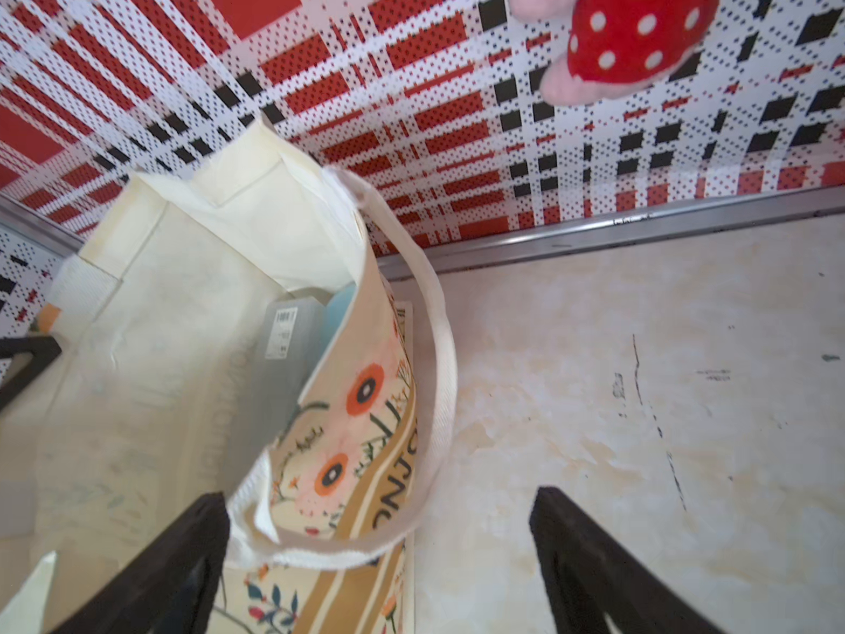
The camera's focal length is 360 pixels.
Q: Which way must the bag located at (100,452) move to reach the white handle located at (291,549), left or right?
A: Right
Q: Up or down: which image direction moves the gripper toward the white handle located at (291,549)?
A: Down
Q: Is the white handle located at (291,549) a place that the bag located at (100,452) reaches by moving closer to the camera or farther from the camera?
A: Closer
